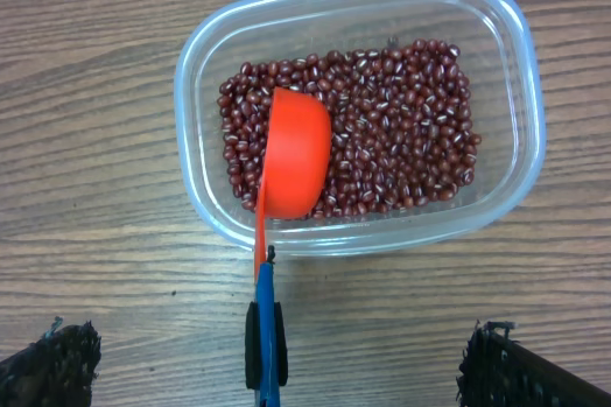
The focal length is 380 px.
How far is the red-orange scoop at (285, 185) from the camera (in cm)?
17.1
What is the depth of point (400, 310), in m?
0.233
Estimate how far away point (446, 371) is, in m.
0.231
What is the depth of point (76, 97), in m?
0.251
